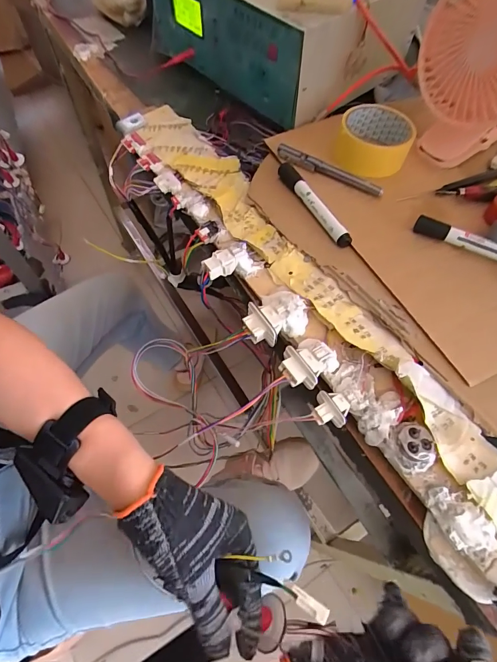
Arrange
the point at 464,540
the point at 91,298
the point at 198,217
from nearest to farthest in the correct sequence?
the point at 464,540 < the point at 198,217 < the point at 91,298

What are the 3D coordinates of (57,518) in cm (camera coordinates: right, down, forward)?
(-15.8, 15.5, 29.4)

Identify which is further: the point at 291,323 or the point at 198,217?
the point at 198,217

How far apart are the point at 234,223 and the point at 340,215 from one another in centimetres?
12.9

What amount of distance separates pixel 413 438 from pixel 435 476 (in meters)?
0.04

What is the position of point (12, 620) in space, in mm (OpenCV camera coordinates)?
(-259, 318, 391)

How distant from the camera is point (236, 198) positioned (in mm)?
426

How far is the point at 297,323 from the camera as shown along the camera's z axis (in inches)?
13.33

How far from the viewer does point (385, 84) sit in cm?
59.3

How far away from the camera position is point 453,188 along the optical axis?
42.9 cm

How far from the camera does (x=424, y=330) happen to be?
0.34 meters

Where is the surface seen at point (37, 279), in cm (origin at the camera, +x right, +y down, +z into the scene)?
(-52.3, -12.9, 88.4)

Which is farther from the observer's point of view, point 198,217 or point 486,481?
point 198,217

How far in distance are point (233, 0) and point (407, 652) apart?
668 millimetres

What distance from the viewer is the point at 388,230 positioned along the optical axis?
40.9 centimetres

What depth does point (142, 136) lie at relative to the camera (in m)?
0.48

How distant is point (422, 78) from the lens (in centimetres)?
42.6

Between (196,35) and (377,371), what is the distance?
0.56m

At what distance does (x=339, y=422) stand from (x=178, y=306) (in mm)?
842

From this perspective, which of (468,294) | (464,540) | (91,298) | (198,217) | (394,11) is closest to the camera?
(464,540)

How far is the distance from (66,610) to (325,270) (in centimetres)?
46.4

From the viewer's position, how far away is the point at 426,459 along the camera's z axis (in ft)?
0.92

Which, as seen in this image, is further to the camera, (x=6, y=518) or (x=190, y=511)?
(x=6, y=518)
